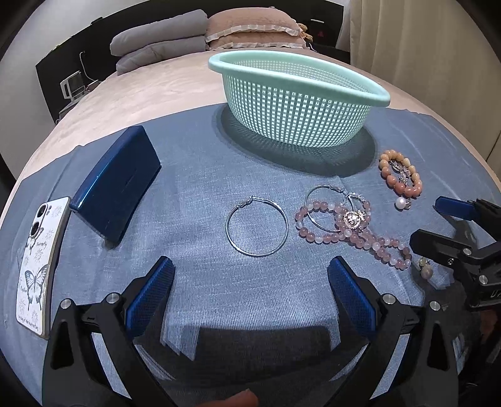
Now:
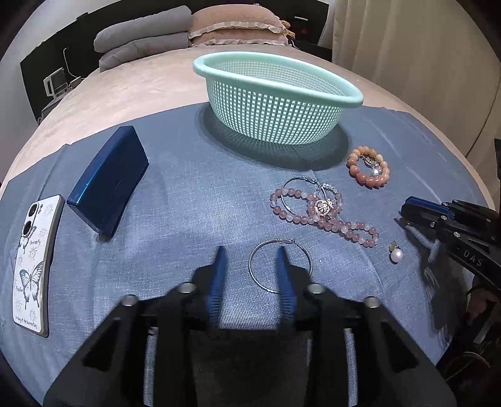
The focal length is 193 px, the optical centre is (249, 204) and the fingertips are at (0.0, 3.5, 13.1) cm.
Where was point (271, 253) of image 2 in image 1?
[294, 270]
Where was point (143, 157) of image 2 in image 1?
[155, 158]
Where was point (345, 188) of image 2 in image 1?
[374, 196]
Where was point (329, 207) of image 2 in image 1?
[360, 218]
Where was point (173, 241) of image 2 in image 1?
[182, 251]
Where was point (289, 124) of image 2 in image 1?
[314, 124]
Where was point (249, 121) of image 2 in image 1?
[270, 120]
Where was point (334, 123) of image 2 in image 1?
[361, 124]
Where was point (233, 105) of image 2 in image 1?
[252, 103]
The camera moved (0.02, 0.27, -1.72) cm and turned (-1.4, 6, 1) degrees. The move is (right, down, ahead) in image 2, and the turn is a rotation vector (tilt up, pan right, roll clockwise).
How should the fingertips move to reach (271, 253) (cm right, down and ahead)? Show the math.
Same point in image 1: (294, 270)
Lens distortion: too large to triangulate
Depth ≈ 13.4 cm
Right of the camera = (x − centre x) × depth / focal length = (271 − 249) × 13.4 / 193 = 1.5 cm
Down from the camera = (y − centre y) × depth / focal length = (253 − 204) × 13.4 / 193 = 3.4 cm
Offset = (right, down, depth) − fingertips = (1.5, 3.4, 13.4) − (0.0, 3.5, 13.1) = (1.5, -0.1, 0.3) cm
Between the fingers? yes
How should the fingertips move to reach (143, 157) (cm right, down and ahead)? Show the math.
Same point in image 1: (155, 158)
Lens distortion: too large to triangulate
Depth ≈ 16.8 cm
Right of the camera ≈ -10.5 cm
Down from the camera ≈ -4.7 cm
Offset = (right, down, depth) − fingertips = (-10.5, -4.7, 16.8) − (0.0, 3.5, 13.1) = (-10.5, -8.2, 3.7) cm
Between the fingers? no
